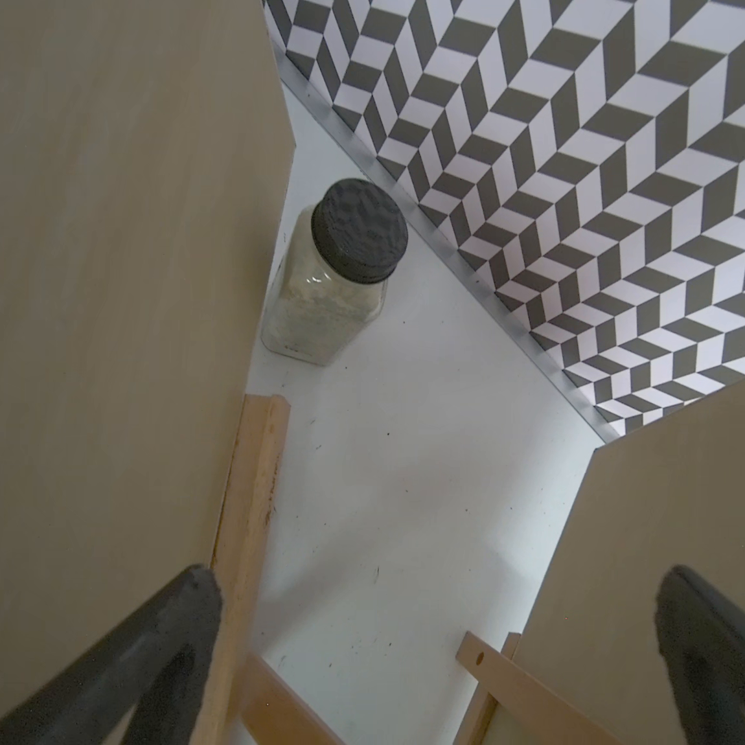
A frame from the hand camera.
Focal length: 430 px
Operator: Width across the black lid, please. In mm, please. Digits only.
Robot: 48
